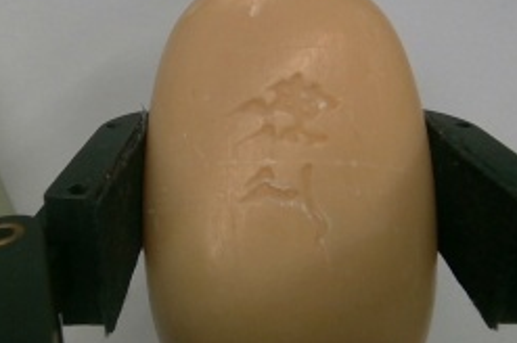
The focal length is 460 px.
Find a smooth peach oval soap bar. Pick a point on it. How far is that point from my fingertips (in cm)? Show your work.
Where the fingertips would meet: pixel (275, 147), depth ≈ 11.4 cm
Smooth peach oval soap bar: pixel (289, 231), depth ≈ 7.2 cm
Ahead = object depth - fingertip depth = 7.2 - 11.4 = -4.2 cm
Right of the fingertips ≈ -0.1 cm
Down from the fingertips ≈ 1.0 cm
Total distance = √(ahead² + right² + down²) = √((-4.2)² + (-0.1)² + 1.0²) = 4.3 cm
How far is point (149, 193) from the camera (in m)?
0.082
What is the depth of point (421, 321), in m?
0.076
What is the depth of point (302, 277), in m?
0.070
